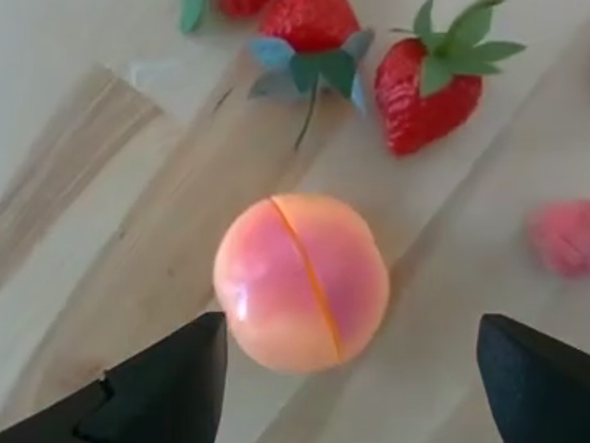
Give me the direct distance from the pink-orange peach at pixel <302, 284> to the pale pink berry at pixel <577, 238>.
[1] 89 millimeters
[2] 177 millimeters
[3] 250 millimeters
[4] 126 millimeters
1
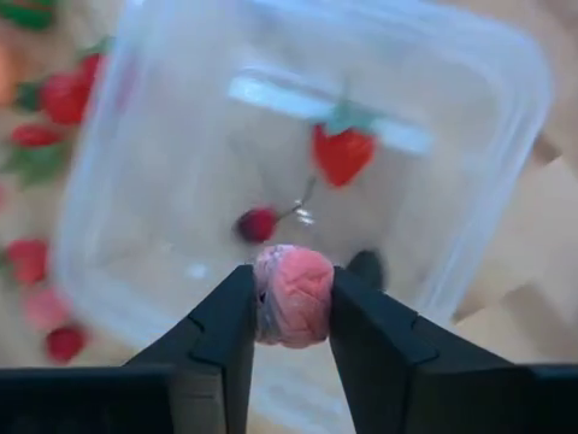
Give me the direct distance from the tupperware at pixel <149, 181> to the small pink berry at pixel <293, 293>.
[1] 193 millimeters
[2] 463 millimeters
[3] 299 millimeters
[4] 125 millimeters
1
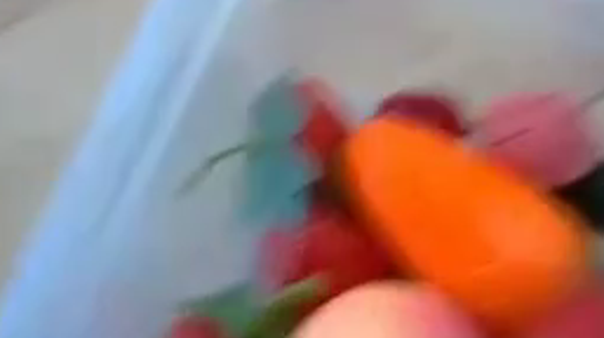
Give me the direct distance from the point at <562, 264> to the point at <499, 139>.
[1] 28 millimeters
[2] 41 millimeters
2
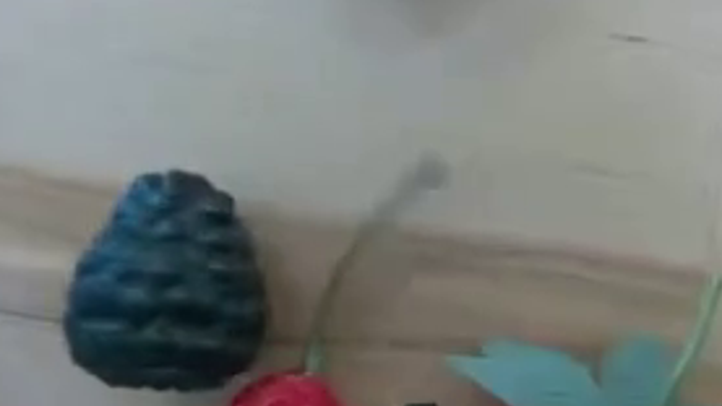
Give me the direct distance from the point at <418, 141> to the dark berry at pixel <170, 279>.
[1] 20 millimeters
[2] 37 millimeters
2
